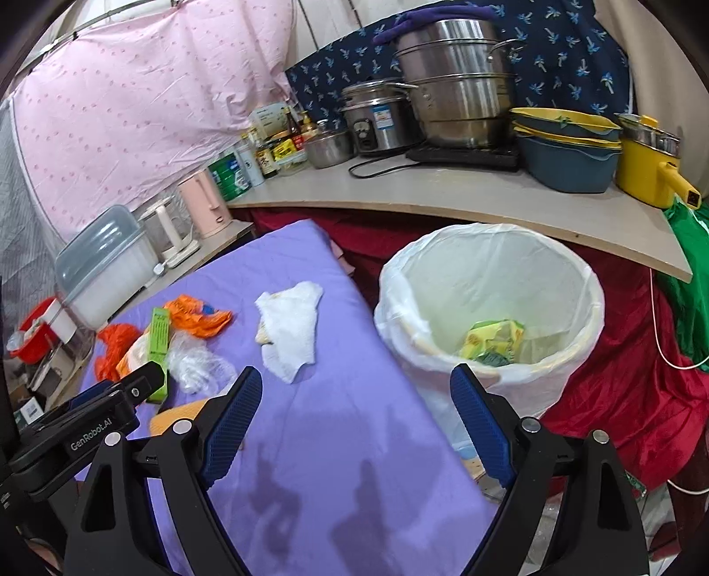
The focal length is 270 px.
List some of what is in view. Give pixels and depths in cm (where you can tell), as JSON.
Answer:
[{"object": "white-lined trash bin", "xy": [576, 284], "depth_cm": 25.2}, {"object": "red drape", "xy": [643, 399]}, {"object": "yellow-green wrapper", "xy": [492, 341], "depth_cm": 39.6}]

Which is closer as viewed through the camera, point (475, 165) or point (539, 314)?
point (539, 314)

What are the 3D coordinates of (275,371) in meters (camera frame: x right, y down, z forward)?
(-0.092, 0.083, 0.297)

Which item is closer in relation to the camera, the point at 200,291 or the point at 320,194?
the point at 200,291

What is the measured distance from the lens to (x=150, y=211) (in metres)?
0.690

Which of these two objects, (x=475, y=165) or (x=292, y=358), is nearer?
(x=292, y=358)

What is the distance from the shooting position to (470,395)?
0.292 ft

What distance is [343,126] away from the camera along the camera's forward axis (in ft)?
3.747

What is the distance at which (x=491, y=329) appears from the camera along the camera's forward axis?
15.78 inches

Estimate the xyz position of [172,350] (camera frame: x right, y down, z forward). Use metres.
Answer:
(-0.239, 0.068, 0.295)

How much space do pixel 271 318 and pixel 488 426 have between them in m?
0.294

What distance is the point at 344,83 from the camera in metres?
0.914

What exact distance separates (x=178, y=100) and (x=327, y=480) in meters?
1.300

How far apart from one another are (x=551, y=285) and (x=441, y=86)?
1.467 ft

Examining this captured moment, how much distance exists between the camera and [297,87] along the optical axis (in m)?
1.057

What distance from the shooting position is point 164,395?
270 millimetres

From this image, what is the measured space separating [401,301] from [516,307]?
0.780ft

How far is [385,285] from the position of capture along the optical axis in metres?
0.310
